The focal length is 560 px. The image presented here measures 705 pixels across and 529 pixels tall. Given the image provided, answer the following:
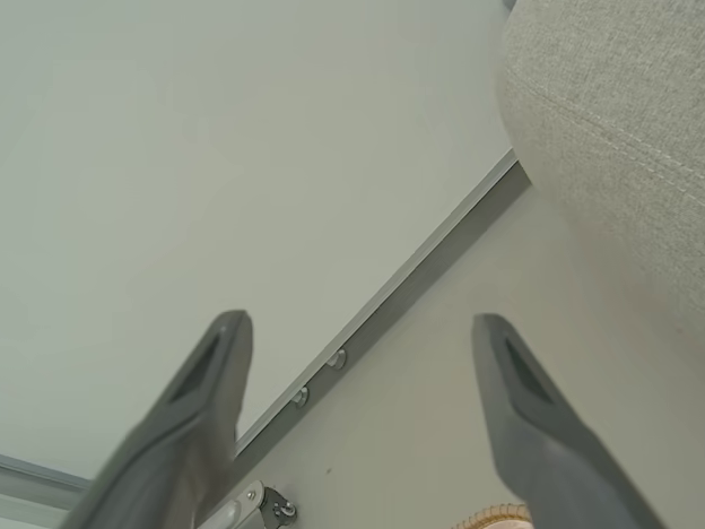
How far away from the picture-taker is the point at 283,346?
0.837m

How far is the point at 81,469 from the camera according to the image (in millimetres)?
885

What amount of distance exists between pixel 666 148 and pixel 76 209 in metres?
0.627

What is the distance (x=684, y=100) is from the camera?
228 millimetres

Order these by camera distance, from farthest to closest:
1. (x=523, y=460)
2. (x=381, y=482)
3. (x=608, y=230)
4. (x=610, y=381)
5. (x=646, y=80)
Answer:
1. (x=381, y=482)
2. (x=610, y=381)
3. (x=608, y=230)
4. (x=646, y=80)
5. (x=523, y=460)

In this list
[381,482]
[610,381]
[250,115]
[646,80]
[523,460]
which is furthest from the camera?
[381,482]

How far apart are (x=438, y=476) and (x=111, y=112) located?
570mm

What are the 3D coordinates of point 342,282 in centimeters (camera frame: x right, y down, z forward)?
(-1.4, 2.6, 79.7)

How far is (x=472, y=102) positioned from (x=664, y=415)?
411mm

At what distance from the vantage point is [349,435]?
839 mm

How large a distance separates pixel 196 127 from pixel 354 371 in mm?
470

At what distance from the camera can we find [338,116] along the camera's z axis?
664mm

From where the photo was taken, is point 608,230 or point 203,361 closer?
point 203,361

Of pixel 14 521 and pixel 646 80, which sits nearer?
pixel 646 80

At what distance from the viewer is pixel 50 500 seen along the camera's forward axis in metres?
0.830

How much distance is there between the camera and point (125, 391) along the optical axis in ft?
2.696

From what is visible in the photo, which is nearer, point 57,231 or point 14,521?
point 57,231

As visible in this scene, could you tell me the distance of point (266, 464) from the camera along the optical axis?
0.988 meters

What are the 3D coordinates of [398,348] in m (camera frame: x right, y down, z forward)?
(0.070, 0.131, 0.852)

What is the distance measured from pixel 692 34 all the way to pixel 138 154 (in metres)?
0.562

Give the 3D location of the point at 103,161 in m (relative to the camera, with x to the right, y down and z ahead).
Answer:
(-0.287, -0.119, 0.631)

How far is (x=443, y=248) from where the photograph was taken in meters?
0.883

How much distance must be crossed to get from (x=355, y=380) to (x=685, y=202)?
71.6 cm
